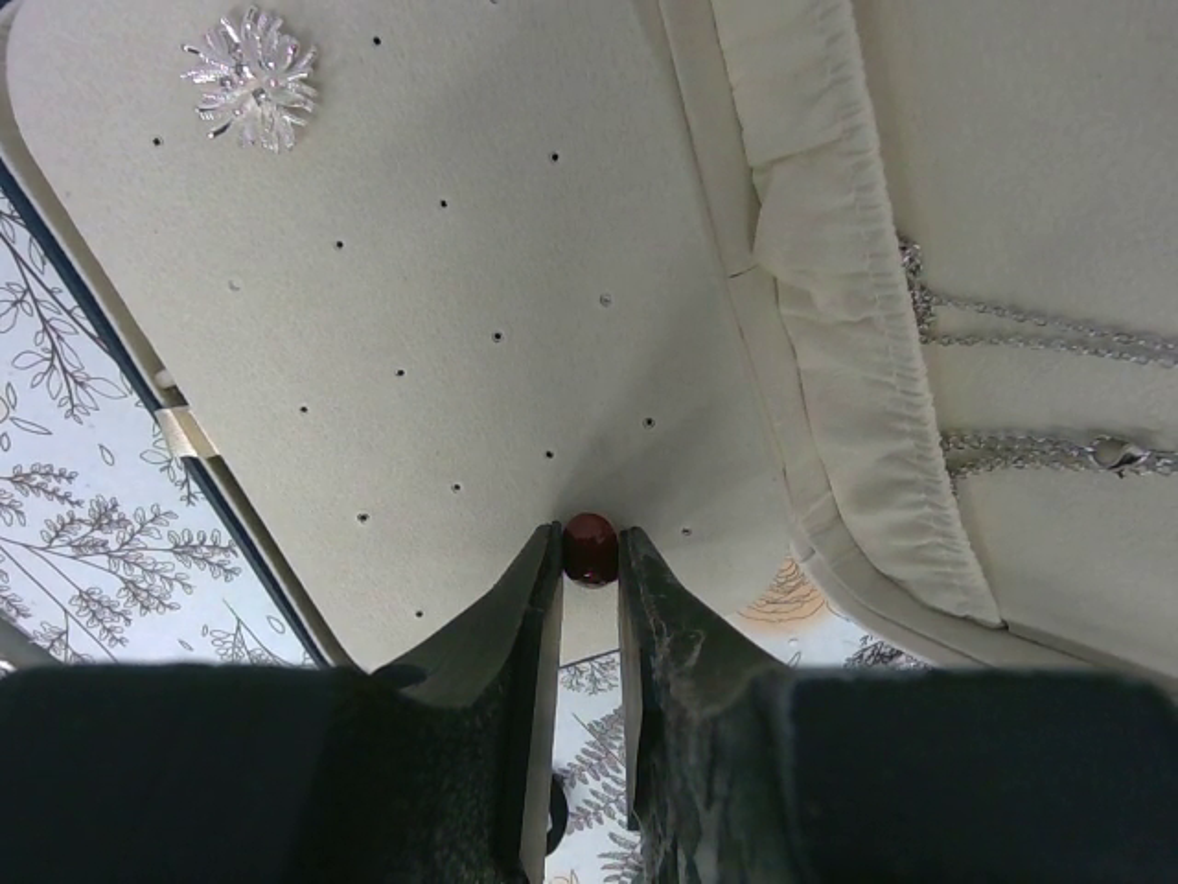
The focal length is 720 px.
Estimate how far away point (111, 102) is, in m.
0.116
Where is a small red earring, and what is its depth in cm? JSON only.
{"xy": [589, 549], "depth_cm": 14.3}
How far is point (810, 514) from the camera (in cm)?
15.0
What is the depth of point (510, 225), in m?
0.125
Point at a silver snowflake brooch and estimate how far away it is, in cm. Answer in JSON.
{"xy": [251, 76], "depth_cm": 11.1}
